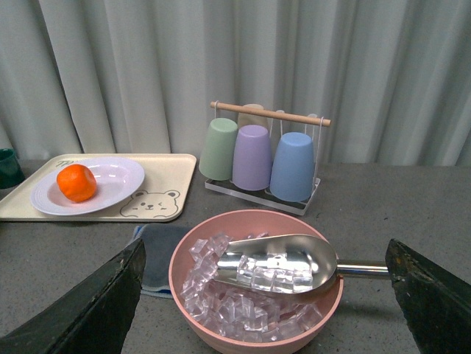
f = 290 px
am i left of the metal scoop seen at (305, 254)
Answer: yes
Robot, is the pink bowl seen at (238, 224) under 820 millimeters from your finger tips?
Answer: yes
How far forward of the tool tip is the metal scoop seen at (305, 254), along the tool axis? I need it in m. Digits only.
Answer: 0.183
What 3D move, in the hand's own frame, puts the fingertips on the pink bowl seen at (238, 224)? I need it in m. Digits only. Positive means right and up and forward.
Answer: [-0.006, -0.200, 0.263]
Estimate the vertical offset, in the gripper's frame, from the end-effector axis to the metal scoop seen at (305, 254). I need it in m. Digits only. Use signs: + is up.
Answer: -0.182
